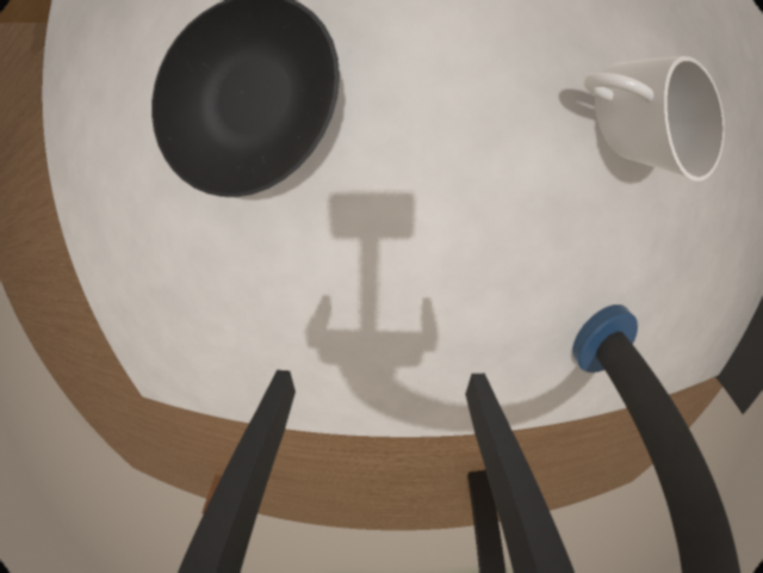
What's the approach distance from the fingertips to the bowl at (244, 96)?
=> 13.0 cm.
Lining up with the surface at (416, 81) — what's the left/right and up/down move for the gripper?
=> 2.4 cm to the right, 13.8 cm up.
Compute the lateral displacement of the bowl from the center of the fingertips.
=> 10.2 cm to the left.
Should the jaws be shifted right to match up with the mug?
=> Yes.
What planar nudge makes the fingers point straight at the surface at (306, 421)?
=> 10.3 cm to the left, 24.2 cm down.
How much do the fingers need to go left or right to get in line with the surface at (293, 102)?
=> 6.3 cm to the left.
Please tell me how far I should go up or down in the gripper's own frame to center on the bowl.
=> 13.7 cm up.
